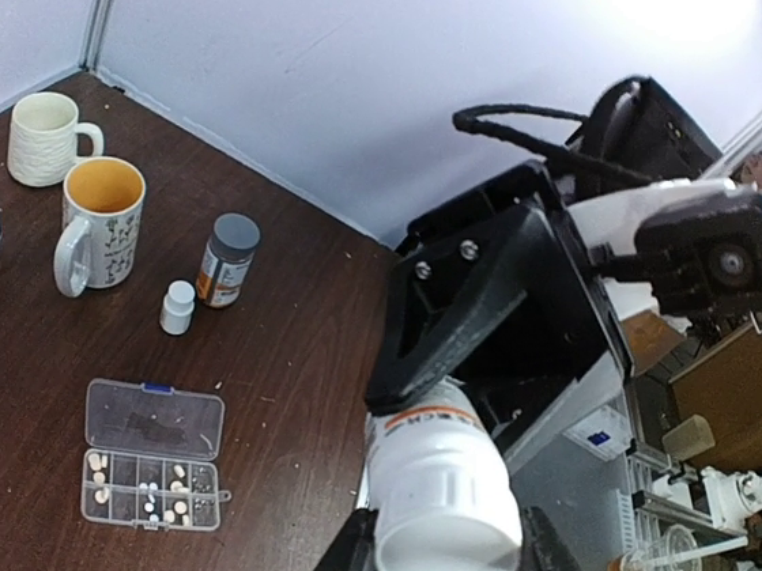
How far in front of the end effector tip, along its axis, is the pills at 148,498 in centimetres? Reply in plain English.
Along where the gripper points, the separation between its tips and the pills at 148,498 is 15.3 centimeters.
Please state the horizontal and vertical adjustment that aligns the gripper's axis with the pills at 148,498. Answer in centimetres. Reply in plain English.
The alignment correction needed for the pills at 148,498 in the gripper frame is 26.3 centimeters left and 21.0 centimeters down.
